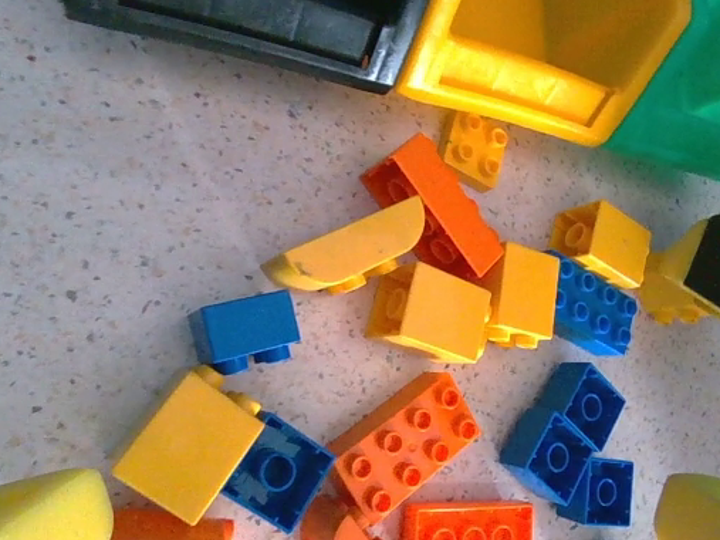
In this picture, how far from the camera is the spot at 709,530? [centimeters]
The camera is 7.6 cm from the spot at 709,530.
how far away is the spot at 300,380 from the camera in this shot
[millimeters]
About 226 mm from the camera.
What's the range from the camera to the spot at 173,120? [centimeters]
Approximately 22.0 cm.
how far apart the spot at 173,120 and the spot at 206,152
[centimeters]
That's roughly 1.7 cm.
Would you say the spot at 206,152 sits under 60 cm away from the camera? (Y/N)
Y
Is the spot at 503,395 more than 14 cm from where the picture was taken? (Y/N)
Y
